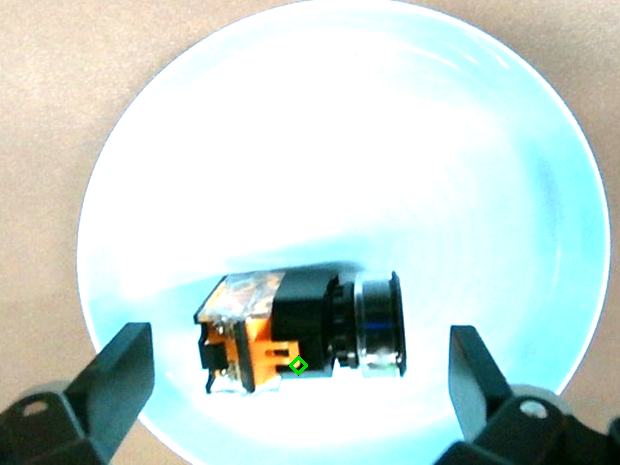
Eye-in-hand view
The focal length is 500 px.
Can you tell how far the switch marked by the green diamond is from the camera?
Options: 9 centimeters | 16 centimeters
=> 16 centimeters
